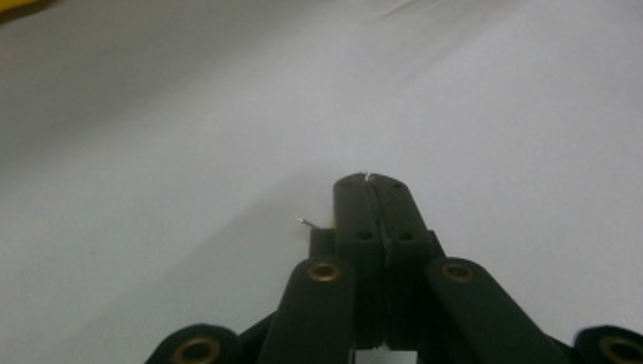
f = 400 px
(1) I'd like to know the distance between the spot at pixel [239, 6] and the spot at pixel [560, 61]. (in inches) Just the number.
Solution: 6.3
(2) Camera distance of the spot at pixel [560, 61] in inches? Just the number.
Solution: 7.9
(3) Find the distance between the spot at pixel [23, 12] and the camera. (in inches) Just the number.
Solution: 5.9
